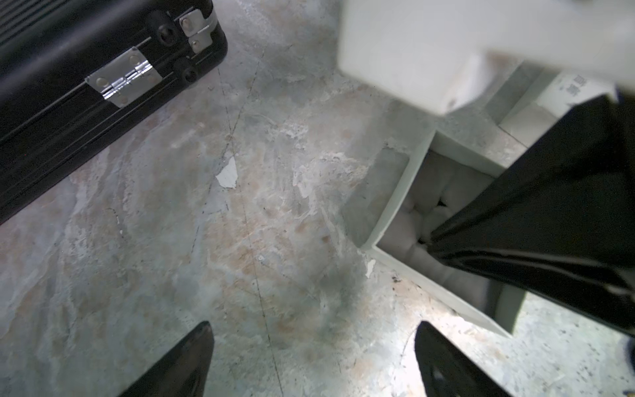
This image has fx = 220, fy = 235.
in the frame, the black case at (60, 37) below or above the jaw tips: above
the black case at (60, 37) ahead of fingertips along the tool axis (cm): 7
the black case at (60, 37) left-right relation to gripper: left
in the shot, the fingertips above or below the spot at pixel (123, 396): above
